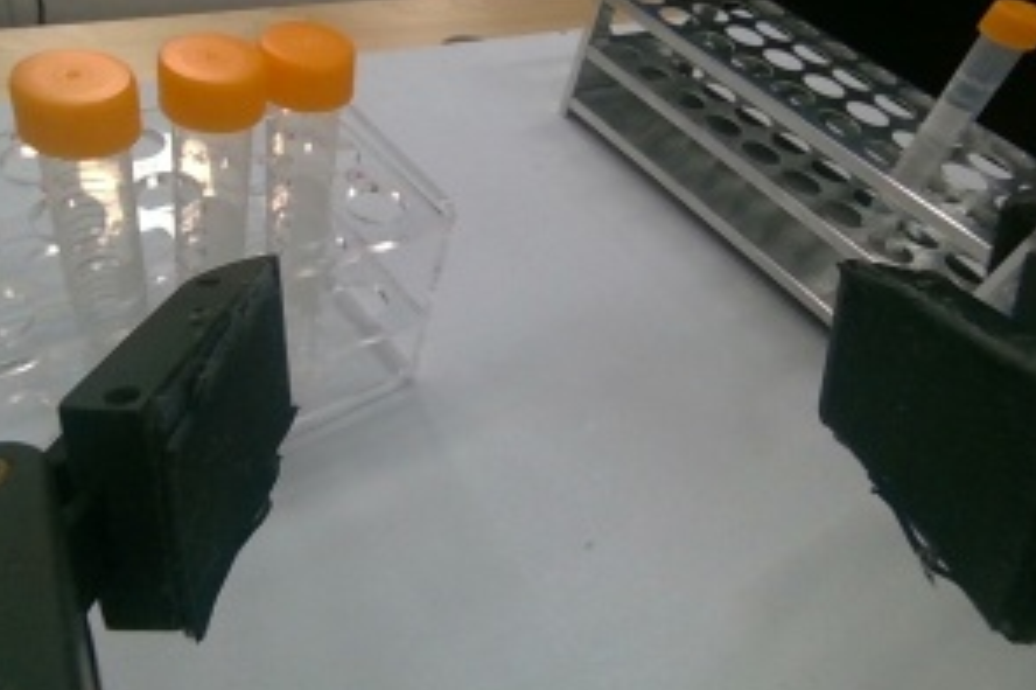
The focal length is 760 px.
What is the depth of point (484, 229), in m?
0.33
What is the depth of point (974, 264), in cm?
27.8
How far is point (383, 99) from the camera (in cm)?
38.9
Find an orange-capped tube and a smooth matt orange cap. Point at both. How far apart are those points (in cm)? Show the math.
Orange-capped tube: pixel (75, 92), depth: about 13.1 cm
Smooth matt orange cap: pixel (215, 71), depth: about 14.7 cm
Offset across the image: about 2.1 cm
Depth offset = 14.7 - 13.1 = 1.6 cm
Straight-line distance = sqrt(offset across the image^2 + depth offset^2) = sqrt(2.1^2 + 1.6^2) = 2.6 cm
